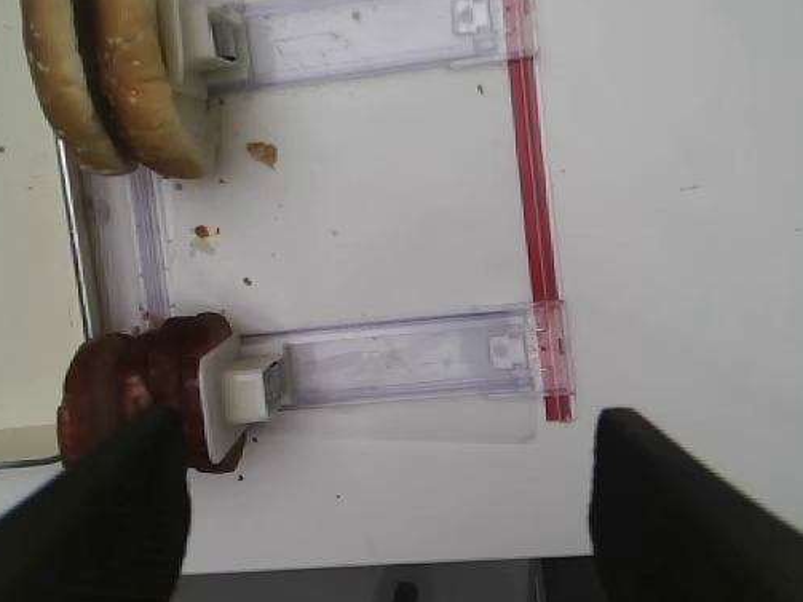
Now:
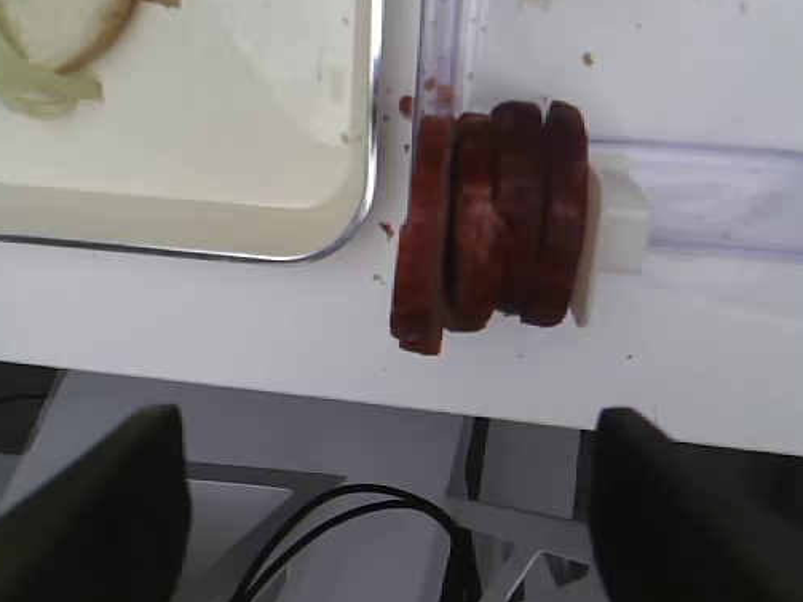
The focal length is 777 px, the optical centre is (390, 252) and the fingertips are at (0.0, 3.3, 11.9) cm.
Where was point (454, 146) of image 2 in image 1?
[119, 353]
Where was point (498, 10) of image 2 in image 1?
[180, 260]
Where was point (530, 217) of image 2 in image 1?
[170, 391]
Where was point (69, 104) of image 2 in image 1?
out of view
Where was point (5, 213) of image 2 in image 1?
out of view
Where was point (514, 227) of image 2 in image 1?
[159, 399]
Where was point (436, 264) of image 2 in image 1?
[100, 432]
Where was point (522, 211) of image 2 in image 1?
[164, 388]
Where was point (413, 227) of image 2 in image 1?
[73, 408]
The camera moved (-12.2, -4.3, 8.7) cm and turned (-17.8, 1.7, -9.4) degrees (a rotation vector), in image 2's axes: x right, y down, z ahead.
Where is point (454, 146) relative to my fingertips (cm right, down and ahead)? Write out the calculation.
Match in image 1: (119, 353)
Lens distortion: small
With the camera's turn undone = (119, 353) rotated by (17.8, -1.7, 9.4) degrees = (95, 61)
Shift in x = 95 - 454 = -359 px
Pixels from centre = 95 - 390 = -295 px
Depth = (focal length * move right - pixels from centre * move ahead) / shift = (777 * (-12.2) - (-295) * 8.7) / (-359) = (-9479.4 - (-2566.5)) / (-359) = -6912.9 / (-359) = 19.3 cm
Right of the camera = (x - centre x) * depth / focal length = (454 - 390) * 19.3 / 777 = 1.6 cm
Down from the camera = (y - centre y) * depth / focal length = (146 - 252) * 19.3 / 777 = -2.6 cm
From the fingertips = (right, down, depth) - fingertips = (1.6, -2.6, 19.3) - (0.0, 3.3, 11.9) = (1.6, -5.9, 7.4) cm
Between the fingers? no
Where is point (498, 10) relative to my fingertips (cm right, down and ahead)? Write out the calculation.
Match in image 1: (180, 260)
Lens distortion: small
With the camera's turn undone = (180, 260) rotated by (17.8, -1.7, 9.4) degrees = (165, -28)
Shift in x = 165 - 498 = -333 px
Pixels from centre = 165 - 390 = -225 px
Depth = (focal length * move right - pixels from centre * move ahead) / shift = (777 * (-12.2) - (-225) * 8.7) / (-333) = (-9479.4 - (-1957.5)) / (-333) = -7521.9 / (-333) = 22.6 cm
Right of the camera = (x - centre x) * depth / focal length = (498 - 390) * 22.6 / 777 = 3.1 cm
Down from the camera = (y - centre y) * depth / focal length = (10 - 252) * 22.6 / 777 = -7.0 cm
From the fingertips = (right, down, depth) - fingertips = (3.1, -7.0, 22.6) - (0.0, 3.3, 11.9) = (3.1, -10.3, 10.7) cm
Between the fingers? no
